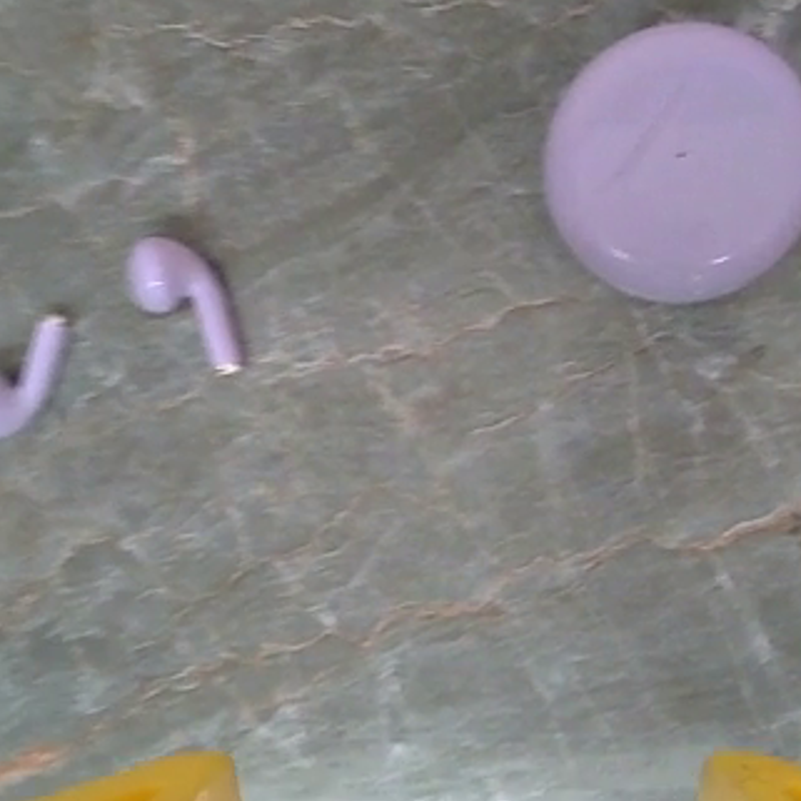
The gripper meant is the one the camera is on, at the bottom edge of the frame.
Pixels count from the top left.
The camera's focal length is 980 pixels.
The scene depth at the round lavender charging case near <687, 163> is 17.0 cm.
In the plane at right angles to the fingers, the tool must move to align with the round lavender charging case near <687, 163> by 3.8 cm right and 4.0 cm up.
